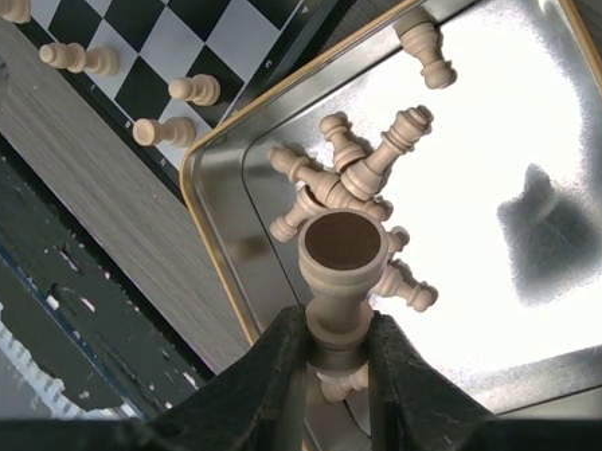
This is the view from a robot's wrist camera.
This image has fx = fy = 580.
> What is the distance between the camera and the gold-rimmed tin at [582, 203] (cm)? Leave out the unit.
24.9
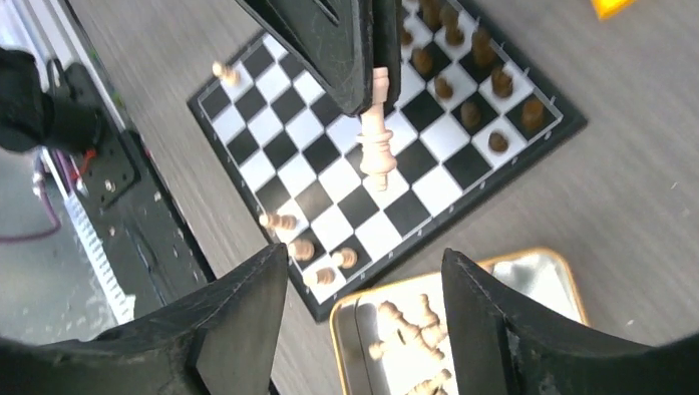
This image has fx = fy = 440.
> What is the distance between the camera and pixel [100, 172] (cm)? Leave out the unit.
53.0
